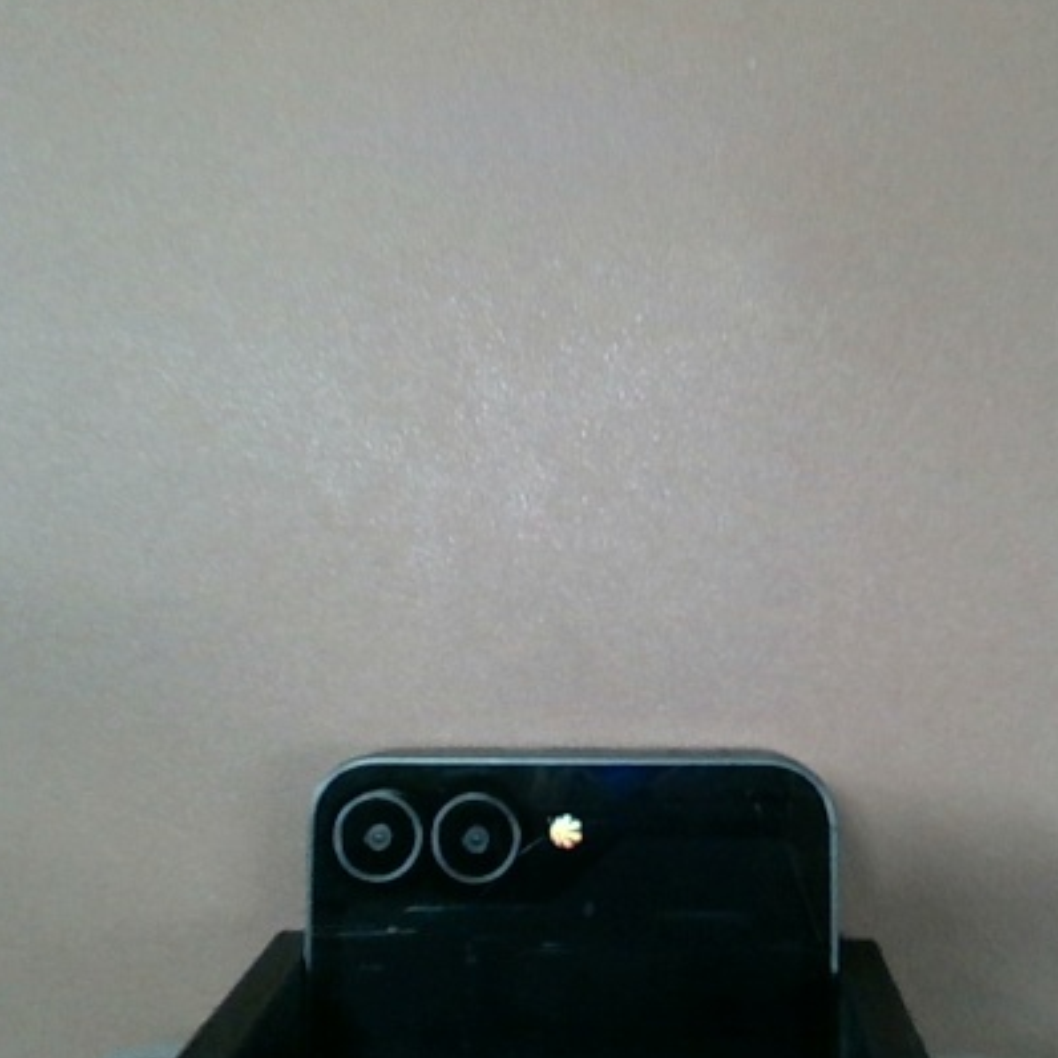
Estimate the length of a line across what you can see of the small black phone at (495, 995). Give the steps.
True size ≈ 7.1 cm
Edges: (312, 995), (833, 995)
Size in pixels = 833 − 312 = 521 px
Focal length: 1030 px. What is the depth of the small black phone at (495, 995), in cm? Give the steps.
Distance = focal length × true size / size in pixels = 1030 × 7.1 / 521 = 14.0 cm
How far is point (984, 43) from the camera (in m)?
0.163
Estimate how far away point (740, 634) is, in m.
0.158
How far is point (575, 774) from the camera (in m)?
0.141
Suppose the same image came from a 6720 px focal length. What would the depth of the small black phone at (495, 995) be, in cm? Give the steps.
Distance = focal length × true size / size in pixels = 6720 × 7.1 / 521 = 91.6 cm
